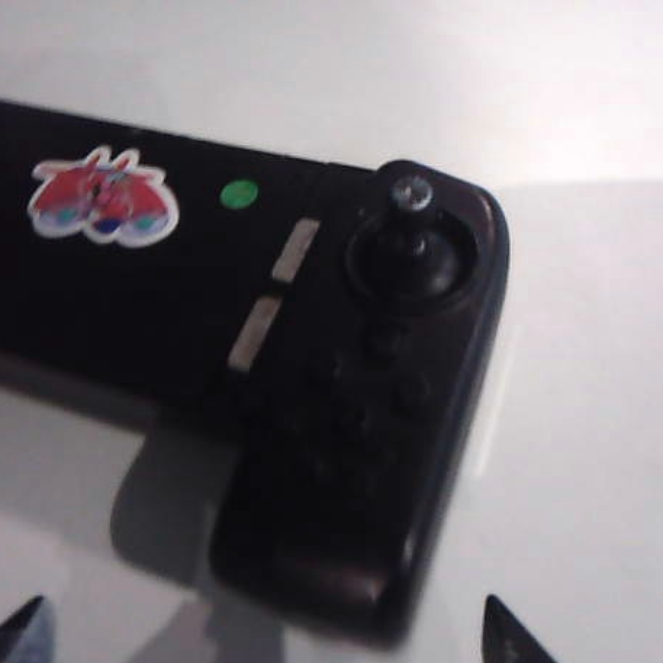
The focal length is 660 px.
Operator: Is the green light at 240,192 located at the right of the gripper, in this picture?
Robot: nope
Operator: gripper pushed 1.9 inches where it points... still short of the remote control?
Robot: yep
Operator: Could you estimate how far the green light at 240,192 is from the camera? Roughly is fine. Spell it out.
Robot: seven inches
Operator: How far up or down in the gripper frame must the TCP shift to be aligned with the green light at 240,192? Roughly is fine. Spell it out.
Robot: one inch up
